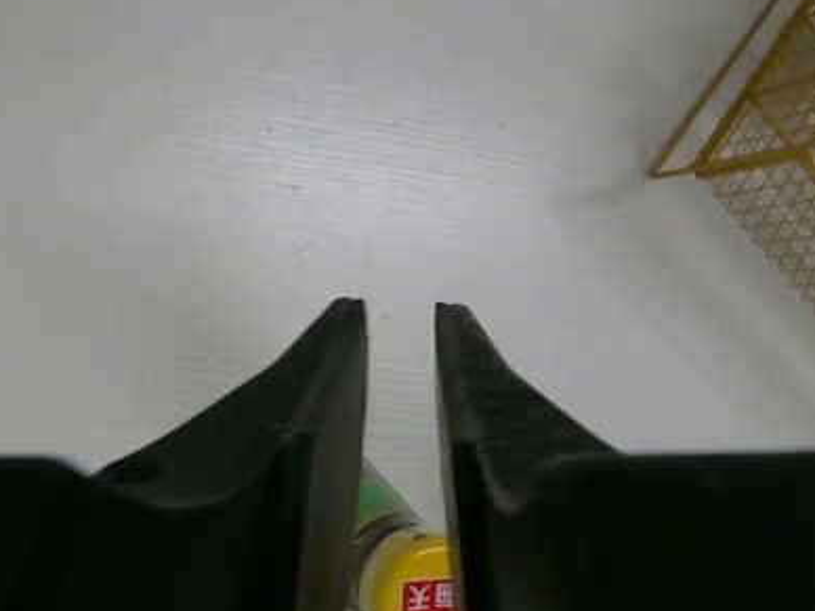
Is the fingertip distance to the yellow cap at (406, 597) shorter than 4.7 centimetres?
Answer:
No
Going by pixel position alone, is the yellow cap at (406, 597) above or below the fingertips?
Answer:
Below
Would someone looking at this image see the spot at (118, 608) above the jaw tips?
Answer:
No
